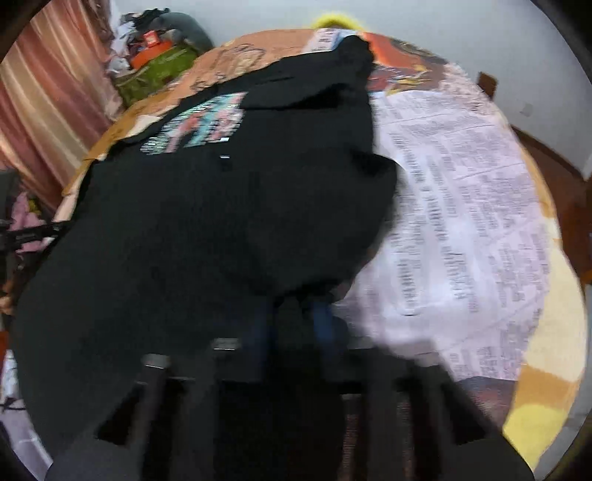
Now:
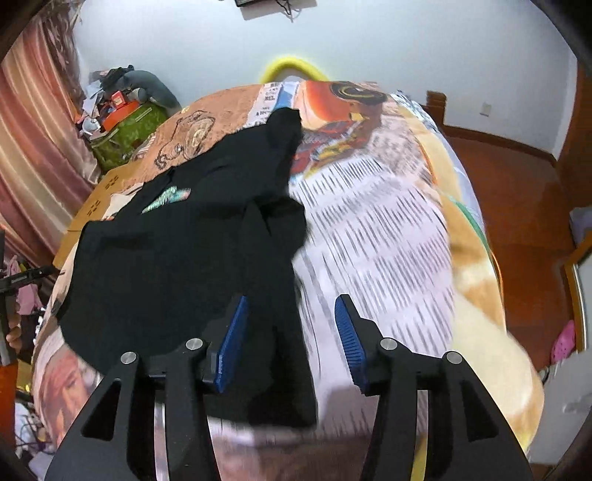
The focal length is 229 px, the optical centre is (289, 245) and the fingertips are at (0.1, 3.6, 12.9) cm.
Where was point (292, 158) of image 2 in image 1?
[367, 79]
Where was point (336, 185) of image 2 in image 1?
[421, 108]
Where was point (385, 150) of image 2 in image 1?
[459, 95]
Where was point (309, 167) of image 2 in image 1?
[388, 88]
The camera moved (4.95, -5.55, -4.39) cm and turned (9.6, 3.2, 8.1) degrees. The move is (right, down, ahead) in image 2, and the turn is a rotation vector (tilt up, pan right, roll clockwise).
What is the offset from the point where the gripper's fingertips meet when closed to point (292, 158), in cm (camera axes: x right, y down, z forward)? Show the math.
Same point in image 1: (367, 79)
Lens distortion: too large to triangulate
Depth by eye ≈ 27.8 cm
Right of the camera ≈ 0.3 cm
Down from the camera ≈ -11.2 cm
From the fingertips = (right, down, depth) − fingertips = (0.3, -11.2, 27.8) − (0.1, 3.6, 12.9) = (0.2, -14.8, 14.9) cm
Is that point where the fingertips would close? no
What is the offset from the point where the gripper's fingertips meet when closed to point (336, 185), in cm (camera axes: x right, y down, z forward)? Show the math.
Same point in image 1: (421, 108)
Lens distortion: too large to triangulate
Depth by eye ≈ 23.6 cm
Right of the camera ≈ 5.1 cm
Down from the camera ≈ -6.5 cm
From the fingertips = (right, down, depth) − fingertips = (5.1, -6.5, 23.6) − (0.1, 3.6, 12.9) = (5.0, -10.1, 10.7) cm
Is that point where the fingertips would close? no
